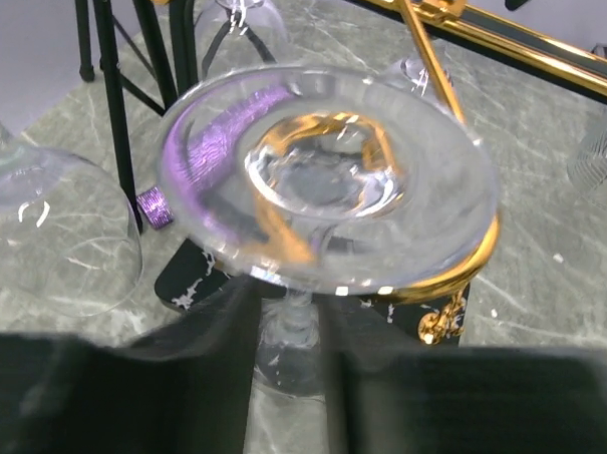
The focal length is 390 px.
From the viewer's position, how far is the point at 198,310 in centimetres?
9.7

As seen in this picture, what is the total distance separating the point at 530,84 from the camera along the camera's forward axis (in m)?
0.581

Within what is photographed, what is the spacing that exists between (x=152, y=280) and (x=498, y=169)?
41.2 cm

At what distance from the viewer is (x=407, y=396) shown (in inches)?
1.35

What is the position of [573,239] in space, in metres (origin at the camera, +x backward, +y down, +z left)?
(-0.419, 0.013, -0.292)

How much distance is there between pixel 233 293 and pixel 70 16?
22.10 inches

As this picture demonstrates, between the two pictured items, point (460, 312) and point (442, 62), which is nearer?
point (460, 312)

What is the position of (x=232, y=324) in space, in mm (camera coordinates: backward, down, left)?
(-90, 22, 16)

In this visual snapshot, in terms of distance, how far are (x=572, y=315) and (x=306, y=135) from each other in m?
0.356

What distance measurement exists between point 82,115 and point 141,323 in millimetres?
308

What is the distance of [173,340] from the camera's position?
0.077 metres

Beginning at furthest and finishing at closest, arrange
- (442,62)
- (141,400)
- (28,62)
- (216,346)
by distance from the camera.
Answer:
1. (442,62)
2. (28,62)
3. (216,346)
4. (141,400)

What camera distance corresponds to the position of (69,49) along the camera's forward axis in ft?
1.686

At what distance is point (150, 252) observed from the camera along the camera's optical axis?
389 mm

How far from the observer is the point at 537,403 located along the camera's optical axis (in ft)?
0.101

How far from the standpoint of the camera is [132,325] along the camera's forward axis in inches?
13.60

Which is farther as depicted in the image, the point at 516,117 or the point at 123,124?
the point at 516,117

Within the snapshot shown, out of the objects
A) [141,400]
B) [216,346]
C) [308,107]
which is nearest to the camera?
[141,400]

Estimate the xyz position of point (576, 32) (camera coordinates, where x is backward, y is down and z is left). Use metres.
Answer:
(-0.649, -0.327, -0.458)

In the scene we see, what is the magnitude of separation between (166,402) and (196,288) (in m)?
0.308

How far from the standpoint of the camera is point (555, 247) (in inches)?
16.21

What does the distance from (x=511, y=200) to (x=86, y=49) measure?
548mm

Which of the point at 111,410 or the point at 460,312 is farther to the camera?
the point at 460,312
